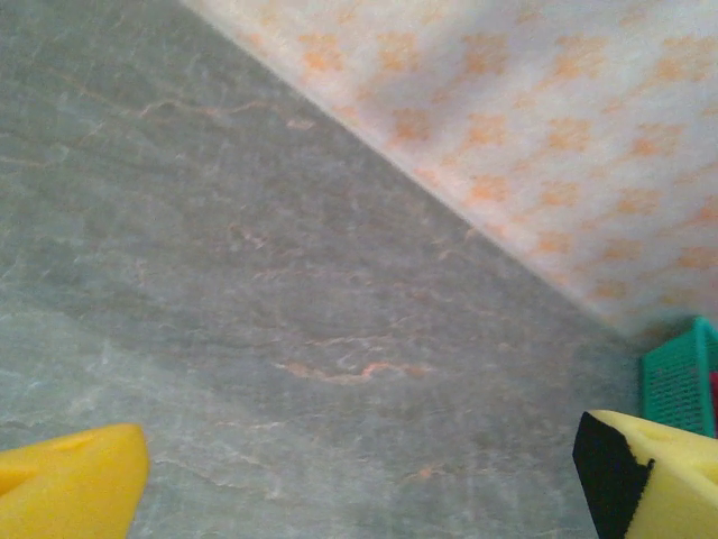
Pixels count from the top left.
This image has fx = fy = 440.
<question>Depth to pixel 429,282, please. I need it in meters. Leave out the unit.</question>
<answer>0.532</answer>
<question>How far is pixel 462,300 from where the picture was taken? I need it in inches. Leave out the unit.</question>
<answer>21.8</answer>
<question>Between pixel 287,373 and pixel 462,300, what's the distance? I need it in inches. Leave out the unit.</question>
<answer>10.3</answer>
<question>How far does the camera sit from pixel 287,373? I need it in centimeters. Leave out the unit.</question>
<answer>38.8</answer>
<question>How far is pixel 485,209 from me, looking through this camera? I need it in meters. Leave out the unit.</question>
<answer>0.638</answer>
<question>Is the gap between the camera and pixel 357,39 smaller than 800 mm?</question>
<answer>yes</answer>
